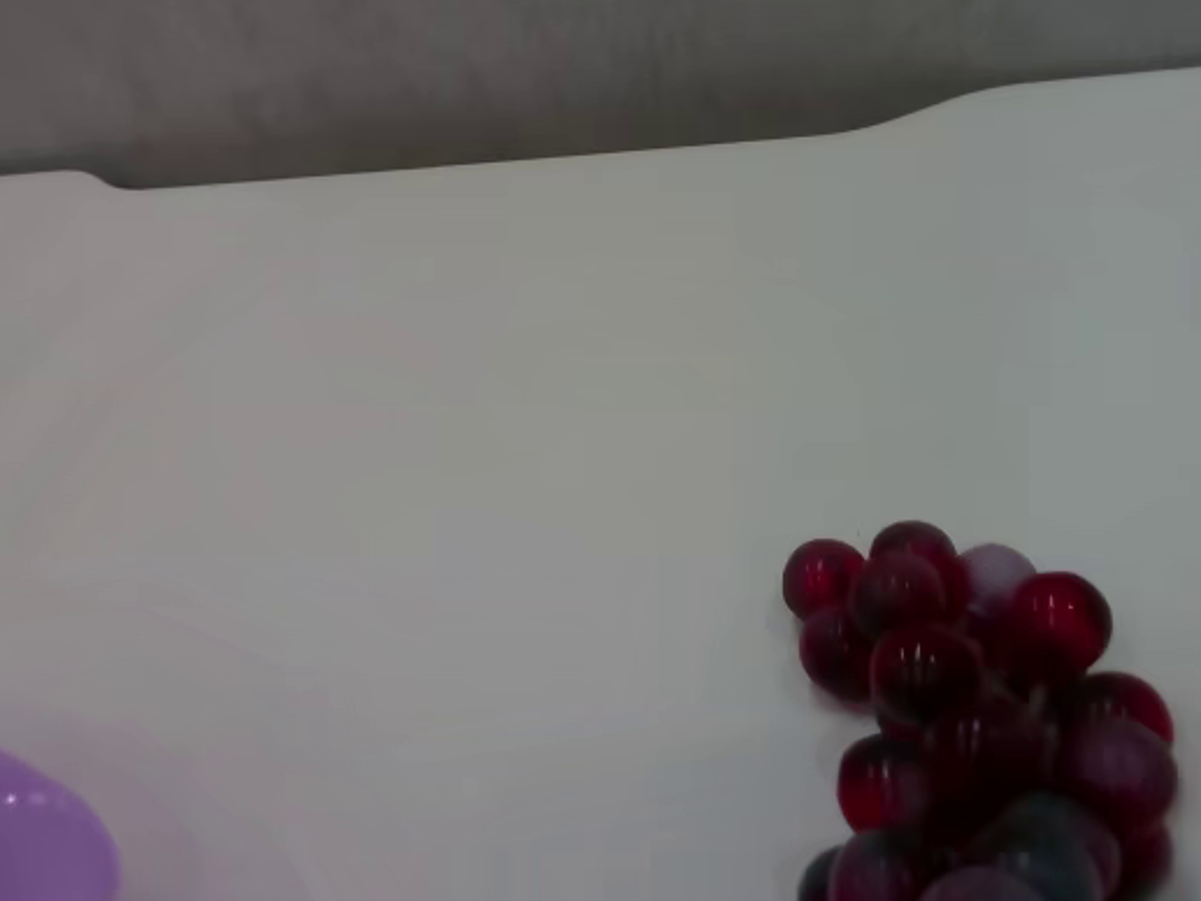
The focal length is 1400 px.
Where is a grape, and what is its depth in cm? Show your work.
Position in the image: (823, 567)
Endpoints: (797, 616), (836, 542)
Size in pixels = √((836 − 797)² + (616 − 542)²) = 84 px
Real size ≈ 1.9 cm
Distance = focal length × real size / size in pixels = 1400 × 1.9 / 84 = 31.7 cm
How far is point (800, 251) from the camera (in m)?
0.452
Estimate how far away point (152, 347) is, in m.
0.514
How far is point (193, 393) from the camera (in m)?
0.479
